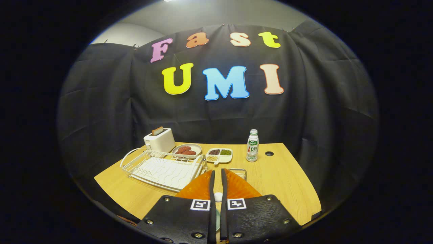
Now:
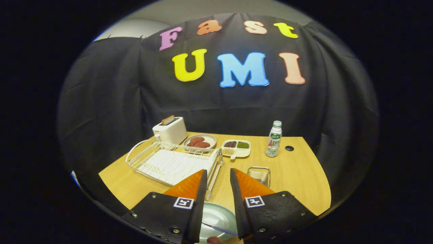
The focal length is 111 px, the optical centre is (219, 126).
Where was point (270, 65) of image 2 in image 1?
[251, 77]
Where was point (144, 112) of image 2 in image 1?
[135, 123]
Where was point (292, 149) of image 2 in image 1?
[272, 154]
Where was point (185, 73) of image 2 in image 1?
[174, 86]
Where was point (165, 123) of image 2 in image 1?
[155, 133]
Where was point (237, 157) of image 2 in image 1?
[220, 163]
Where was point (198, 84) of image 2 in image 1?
[185, 97]
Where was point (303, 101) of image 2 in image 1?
[283, 109]
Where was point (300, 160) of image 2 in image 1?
[280, 163]
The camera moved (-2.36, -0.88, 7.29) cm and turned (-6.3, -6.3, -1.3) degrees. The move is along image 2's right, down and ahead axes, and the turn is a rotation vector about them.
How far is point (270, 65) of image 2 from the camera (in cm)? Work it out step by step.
Same point in image 1: (251, 77)
Lens distortion: too large to triangulate
Estimated depth ≈ 60.8 cm
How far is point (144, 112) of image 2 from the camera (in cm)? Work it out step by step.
Same point in image 1: (135, 123)
Lens distortion: too large to triangulate
Estimated depth ≈ 92.9 cm
